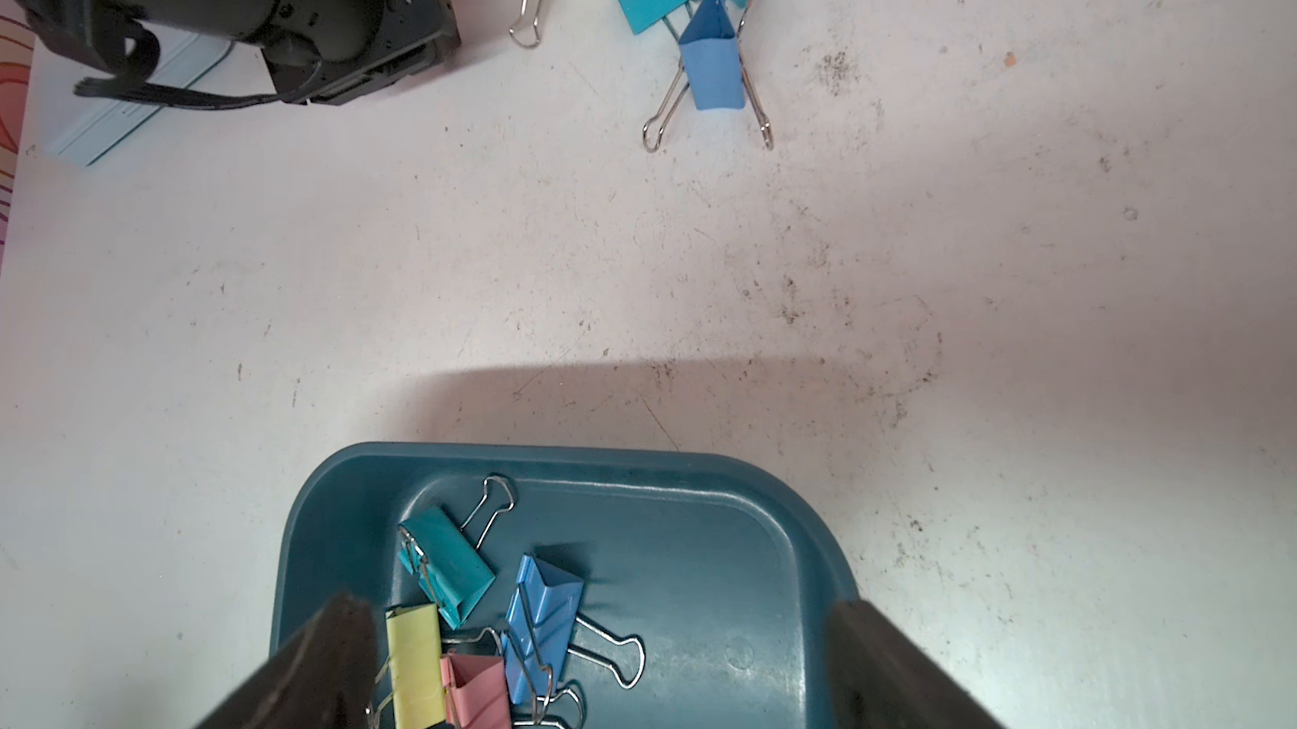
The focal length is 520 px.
Question: I'm about to grab the blue clip at pixel (707, 41). How wide is it?
Answer: 2.6 centimeters

Question: the depth at the blue clip at pixel (707, 41)?
Answer: 23.1 centimeters

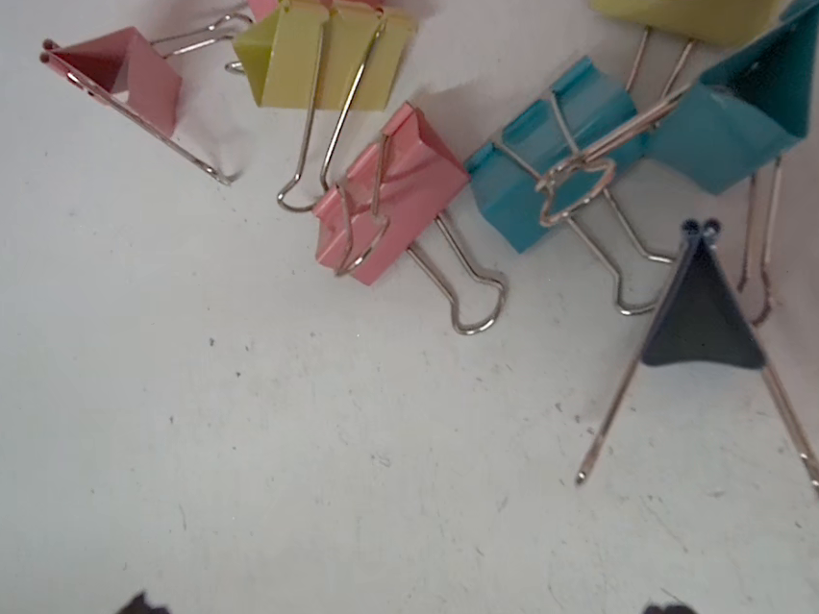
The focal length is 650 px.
Question: I'm about to grab the pink clip at pixel (425, 179). How wide is it?
Answer: 3.0 centimeters

Question: the depth at the blue clip at pixel (732, 127)?
Answer: 14.9 centimeters

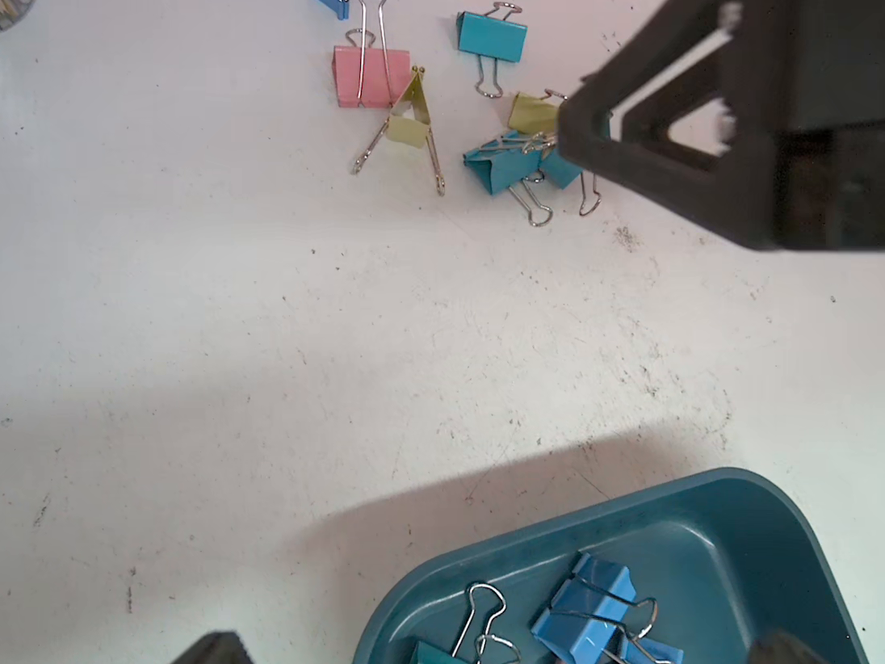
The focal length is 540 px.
Question: the depth at the pink clip at pixel (379, 97)?
Answer: 37.7 centimeters

